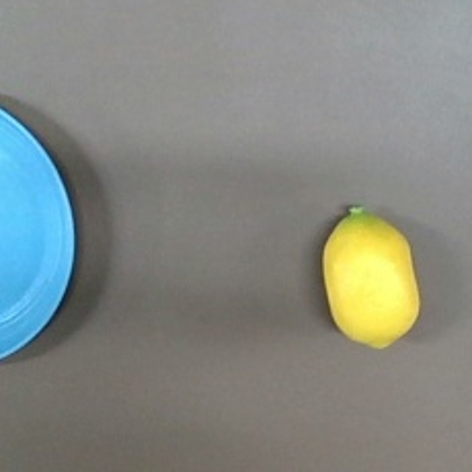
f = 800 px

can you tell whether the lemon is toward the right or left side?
right
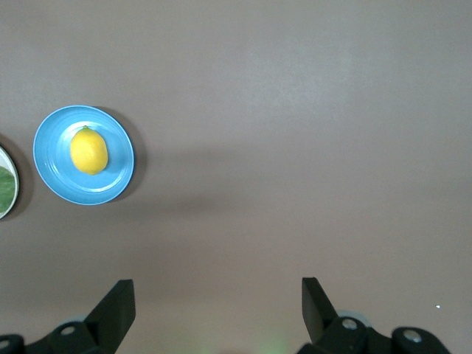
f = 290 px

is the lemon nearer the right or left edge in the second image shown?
left
